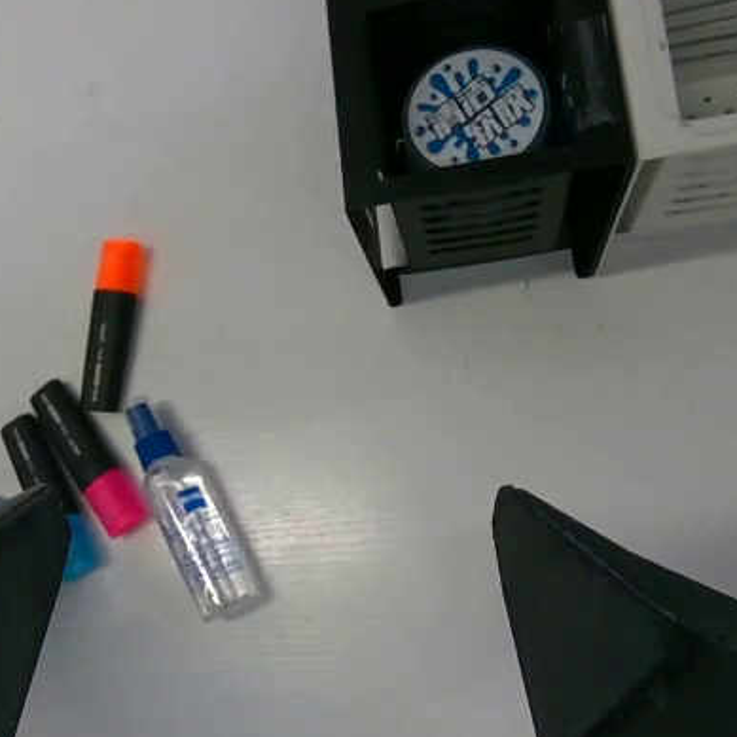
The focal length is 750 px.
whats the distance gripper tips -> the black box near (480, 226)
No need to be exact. 0.23 m.
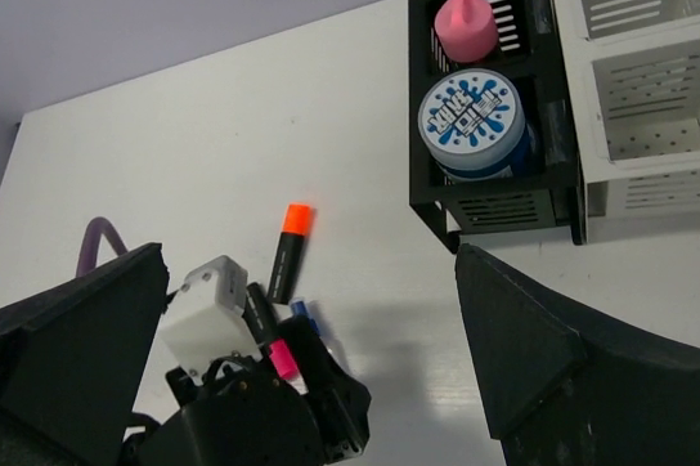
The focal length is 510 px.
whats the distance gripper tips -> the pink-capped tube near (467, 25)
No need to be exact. 0.27 m.
